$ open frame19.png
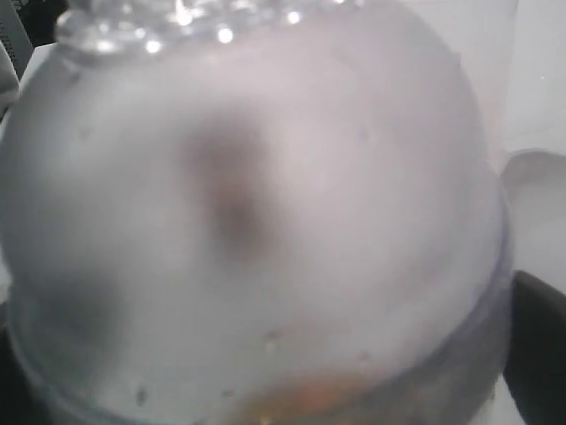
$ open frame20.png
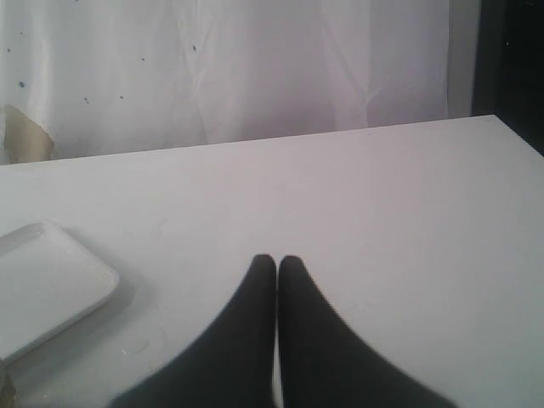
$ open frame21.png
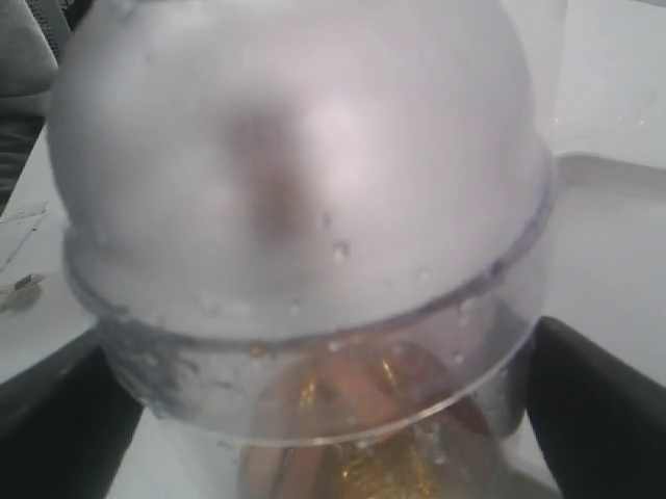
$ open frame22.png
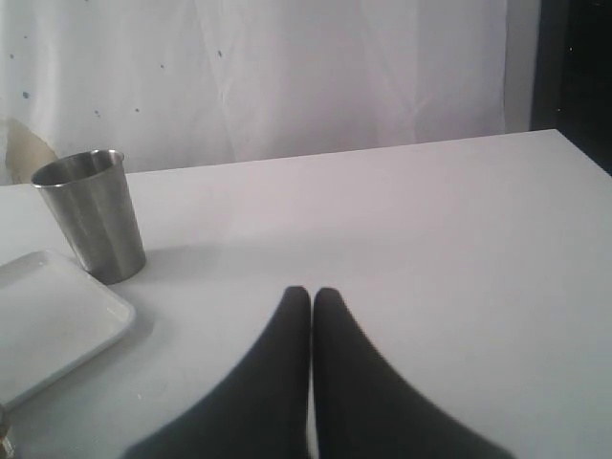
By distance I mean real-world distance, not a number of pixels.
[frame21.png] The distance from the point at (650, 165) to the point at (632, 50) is 21.8 centimeters.
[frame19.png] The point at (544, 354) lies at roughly 8.7 centimeters from the camera.
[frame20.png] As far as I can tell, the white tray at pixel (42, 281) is 46.0 centimeters from the camera.
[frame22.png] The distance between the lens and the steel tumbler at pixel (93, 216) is 45.9 centimeters.
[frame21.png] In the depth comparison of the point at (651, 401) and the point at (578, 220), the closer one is the point at (651, 401).
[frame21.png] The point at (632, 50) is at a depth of 49.7 centimeters.
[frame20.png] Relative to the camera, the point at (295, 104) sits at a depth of 72.1 centimeters.
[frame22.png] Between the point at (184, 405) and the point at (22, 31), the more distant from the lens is the point at (22, 31).
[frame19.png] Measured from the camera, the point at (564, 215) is 29.2 centimeters away.
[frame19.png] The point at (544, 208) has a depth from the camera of 30.0 centimeters.
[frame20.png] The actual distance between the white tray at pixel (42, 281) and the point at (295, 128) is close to 45.6 centimeters.
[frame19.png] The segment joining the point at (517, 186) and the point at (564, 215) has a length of 3.8 centimeters.
